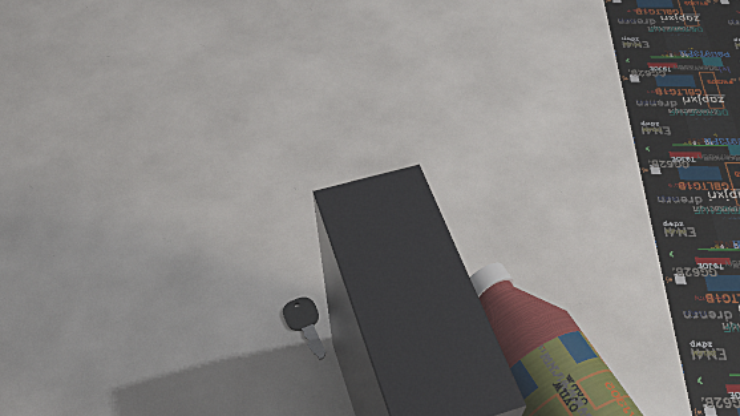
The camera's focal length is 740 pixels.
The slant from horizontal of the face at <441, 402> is 0 deg.
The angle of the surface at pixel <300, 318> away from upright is 90 deg.
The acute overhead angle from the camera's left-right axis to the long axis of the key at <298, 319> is 66 deg.
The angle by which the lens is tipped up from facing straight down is 36 deg.
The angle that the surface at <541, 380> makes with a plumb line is 56 deg.
